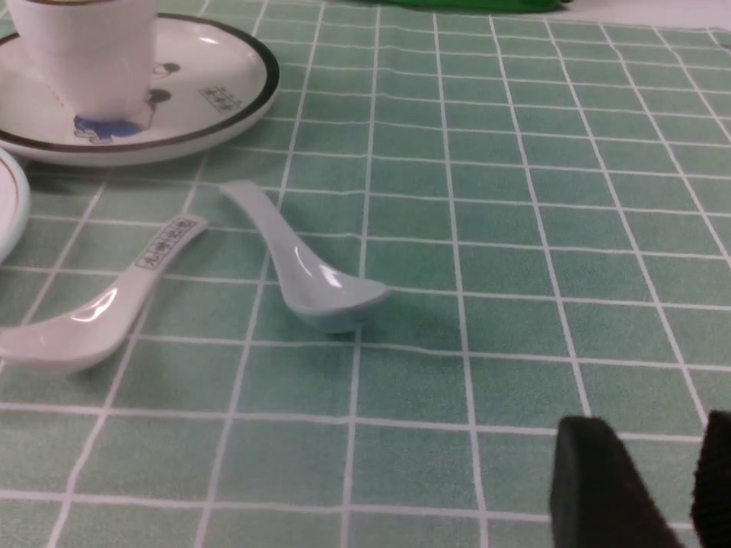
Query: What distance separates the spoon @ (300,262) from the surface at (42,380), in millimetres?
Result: 121 mm
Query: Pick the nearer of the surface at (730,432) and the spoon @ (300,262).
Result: the surface at (730,432)
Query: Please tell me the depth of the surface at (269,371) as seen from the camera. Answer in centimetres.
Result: 29 cm
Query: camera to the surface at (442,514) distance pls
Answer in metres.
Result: 0.24 m
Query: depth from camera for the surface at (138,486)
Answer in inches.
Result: 10 in
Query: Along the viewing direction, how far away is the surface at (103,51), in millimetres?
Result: 391 mm
